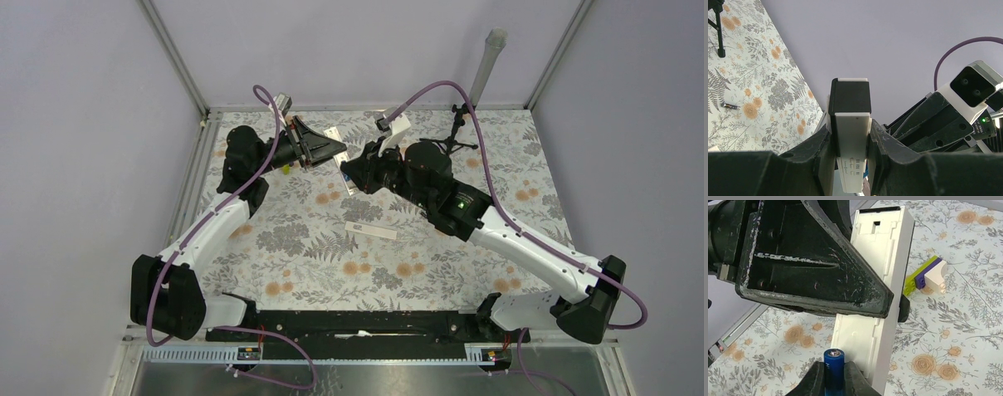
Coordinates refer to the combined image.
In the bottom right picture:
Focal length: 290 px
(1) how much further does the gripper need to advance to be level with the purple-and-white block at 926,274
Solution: Approx. 0.348 m.
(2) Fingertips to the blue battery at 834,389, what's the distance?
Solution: Approx. 0.011 m.
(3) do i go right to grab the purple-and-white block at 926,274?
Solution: Yes.
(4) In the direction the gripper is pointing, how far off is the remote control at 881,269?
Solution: Approx. 0.038 m.
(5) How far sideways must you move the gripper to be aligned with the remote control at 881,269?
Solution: 0.025 m to the right.
